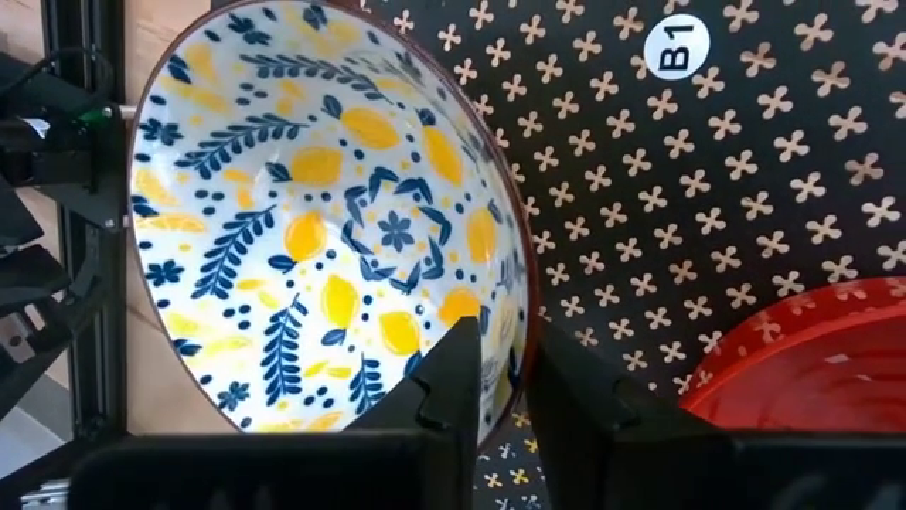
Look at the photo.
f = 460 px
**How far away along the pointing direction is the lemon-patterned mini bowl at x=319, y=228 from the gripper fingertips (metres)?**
Still 0.053 m.

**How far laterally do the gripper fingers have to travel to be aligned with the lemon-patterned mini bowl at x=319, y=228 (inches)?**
2.3 in left to line up with the lemon-patterned mini bowl at x=319, y=228.

